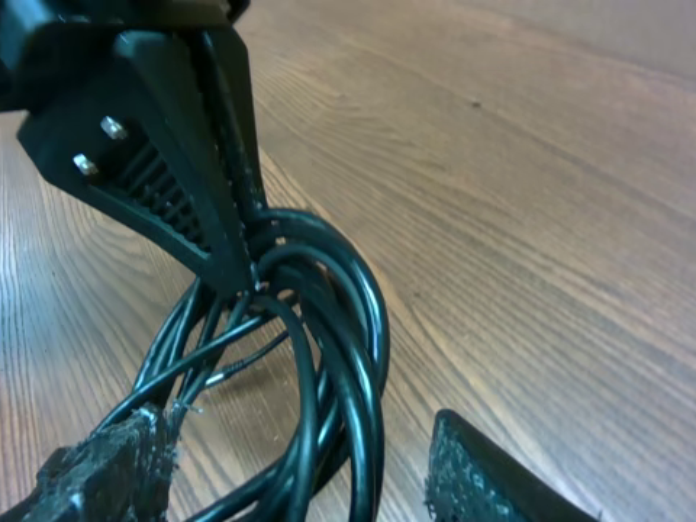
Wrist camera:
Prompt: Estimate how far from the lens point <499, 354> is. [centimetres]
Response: 32.2 cm

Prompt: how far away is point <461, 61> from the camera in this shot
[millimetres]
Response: 572 mm

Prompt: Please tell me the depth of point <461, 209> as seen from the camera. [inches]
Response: 16.3 in

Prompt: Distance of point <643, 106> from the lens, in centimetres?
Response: 47.0 cm

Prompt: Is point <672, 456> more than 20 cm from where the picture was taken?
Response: yep

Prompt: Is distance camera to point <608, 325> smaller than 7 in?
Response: nope

